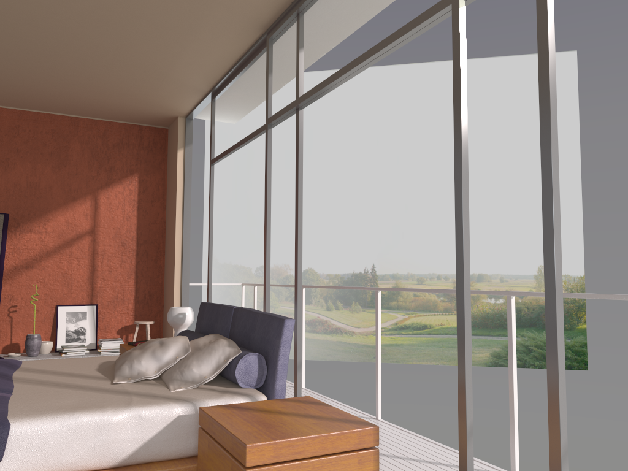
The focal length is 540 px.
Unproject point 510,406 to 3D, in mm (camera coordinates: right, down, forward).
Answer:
(1089, 950, 3013)

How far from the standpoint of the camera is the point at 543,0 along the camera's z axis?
2.02m

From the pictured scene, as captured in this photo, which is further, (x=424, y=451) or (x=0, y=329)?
(x=0, y=329)

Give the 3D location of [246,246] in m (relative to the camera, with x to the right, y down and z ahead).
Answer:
(-3.00, 0.51, 24.31)

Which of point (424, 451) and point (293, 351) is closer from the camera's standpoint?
point (424, 451)

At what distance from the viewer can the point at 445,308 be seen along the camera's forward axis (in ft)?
73.0

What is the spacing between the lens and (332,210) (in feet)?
77.4

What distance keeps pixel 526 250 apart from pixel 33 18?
2063 cm

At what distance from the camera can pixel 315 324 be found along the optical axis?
23.4 metres

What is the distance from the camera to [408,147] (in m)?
23.1

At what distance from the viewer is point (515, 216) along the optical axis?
21.9 m

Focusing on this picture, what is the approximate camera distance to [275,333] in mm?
2951

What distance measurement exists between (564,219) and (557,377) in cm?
2164

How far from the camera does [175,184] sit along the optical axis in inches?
266

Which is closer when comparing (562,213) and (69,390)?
(69,390)

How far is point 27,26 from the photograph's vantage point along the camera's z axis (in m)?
4.37

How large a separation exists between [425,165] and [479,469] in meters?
20.6

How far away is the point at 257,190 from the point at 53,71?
1910 centimetres

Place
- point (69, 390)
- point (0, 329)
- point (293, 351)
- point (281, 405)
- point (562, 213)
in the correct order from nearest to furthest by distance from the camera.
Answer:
point (281, 405), point (69, 390), point (0, 329), point (562, 213), point (293, 351)

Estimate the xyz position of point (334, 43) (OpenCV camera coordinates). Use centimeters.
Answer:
(18, -165, 466)

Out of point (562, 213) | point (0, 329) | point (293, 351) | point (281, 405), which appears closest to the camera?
point (281, 405)

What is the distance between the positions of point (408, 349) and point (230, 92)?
1832cm

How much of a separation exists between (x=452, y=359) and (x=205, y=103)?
18.5m
